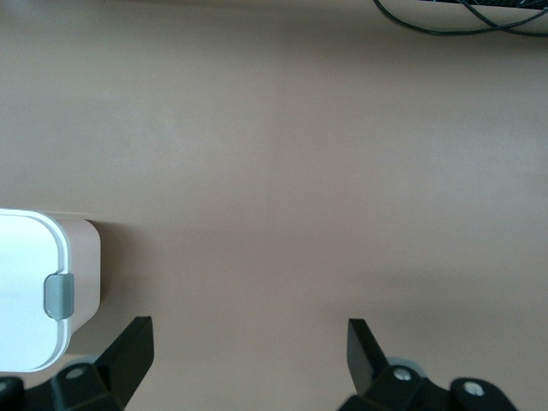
Query: Looking at this photo, what's the depth of the spot at (330, 229)?
Result: about 610 mm
Query: Between the spot at (116, 14) and the spot at (446, 396), which is nearer the lens?
Result: the spot at (446, 396)
Query: Is the spot at (14, 325) nearer than 300 mm to the camera or not? True or false?
Result: false
